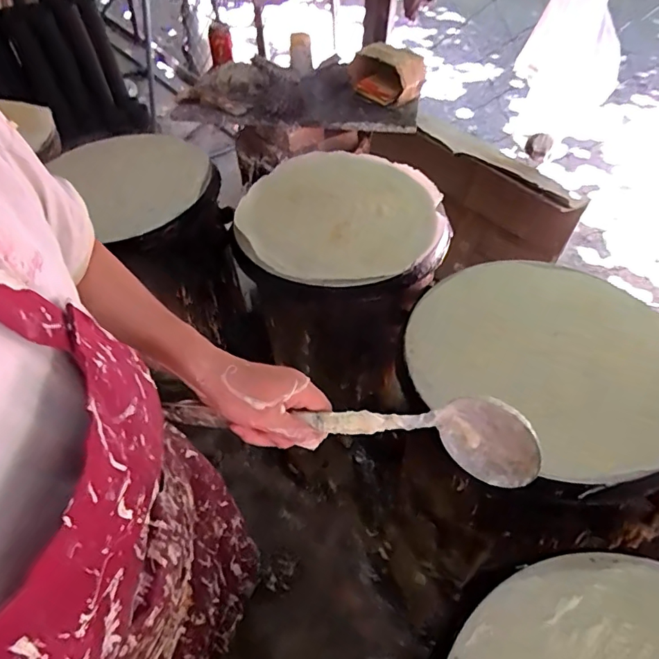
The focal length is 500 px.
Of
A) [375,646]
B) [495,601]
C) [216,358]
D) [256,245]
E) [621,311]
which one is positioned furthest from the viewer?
[375,646]

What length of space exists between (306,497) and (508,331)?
2.898 ft

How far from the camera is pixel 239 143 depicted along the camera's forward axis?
1316 mm

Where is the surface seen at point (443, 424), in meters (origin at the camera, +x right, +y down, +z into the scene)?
(0.108, 0.089, 0.468)

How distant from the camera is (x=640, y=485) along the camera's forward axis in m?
0.59

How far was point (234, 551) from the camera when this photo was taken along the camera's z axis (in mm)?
730

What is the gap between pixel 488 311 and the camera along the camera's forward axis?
2.521 feet

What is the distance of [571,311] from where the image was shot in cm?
75.4

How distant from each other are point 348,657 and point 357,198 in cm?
101.0

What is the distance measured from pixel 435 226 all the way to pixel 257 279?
337 millimetres

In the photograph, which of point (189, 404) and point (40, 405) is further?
point (189, 404)

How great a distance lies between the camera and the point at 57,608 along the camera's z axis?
0.802 feet

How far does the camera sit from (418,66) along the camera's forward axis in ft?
4.04

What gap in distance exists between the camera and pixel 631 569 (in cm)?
51.8

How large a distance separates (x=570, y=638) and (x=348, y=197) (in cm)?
75.2

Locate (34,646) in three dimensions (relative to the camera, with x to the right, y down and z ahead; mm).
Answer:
(-137, 147, 230)

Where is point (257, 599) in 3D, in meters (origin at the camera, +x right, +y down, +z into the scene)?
(-0.177, 0.659, 1.209)

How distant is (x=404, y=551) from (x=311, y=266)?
2.809 ft

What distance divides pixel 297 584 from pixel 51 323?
1171 millimetres

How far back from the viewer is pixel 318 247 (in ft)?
2.88

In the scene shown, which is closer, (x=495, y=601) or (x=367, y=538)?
(x=495, y=601)

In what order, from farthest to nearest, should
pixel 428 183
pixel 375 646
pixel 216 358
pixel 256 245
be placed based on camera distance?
1. pixel 375 646
2. pixel 428 183
3. pixel 256 245
4. pixel 216 358

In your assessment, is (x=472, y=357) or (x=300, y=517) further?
(x=300, y=517)
